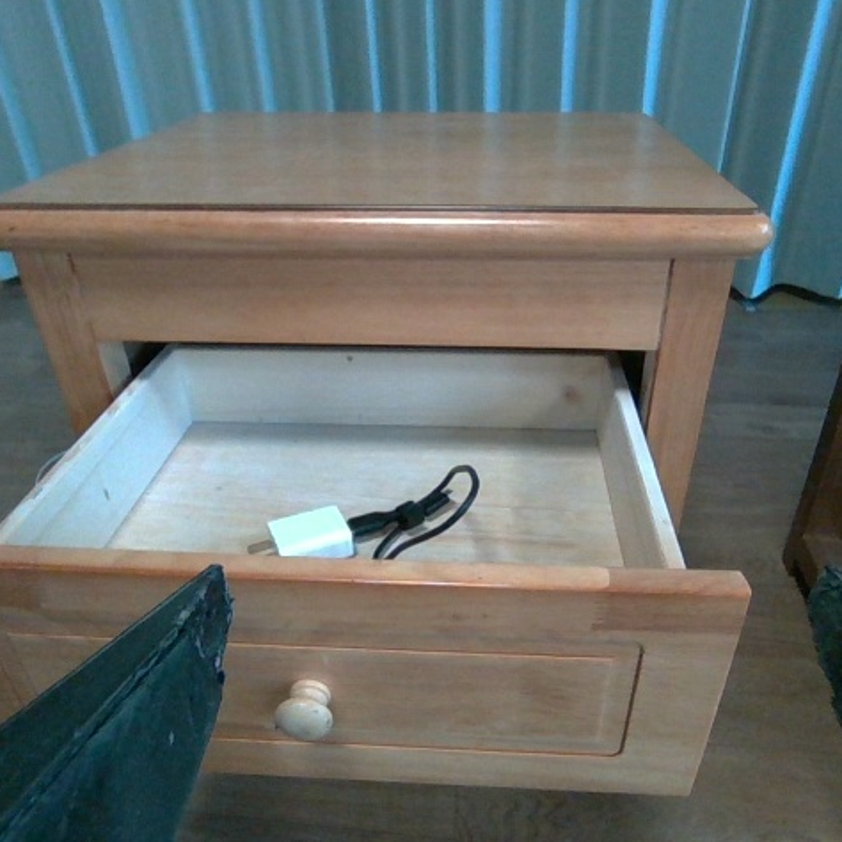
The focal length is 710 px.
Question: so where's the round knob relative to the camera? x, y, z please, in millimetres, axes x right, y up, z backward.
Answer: (-64, -127, -306)

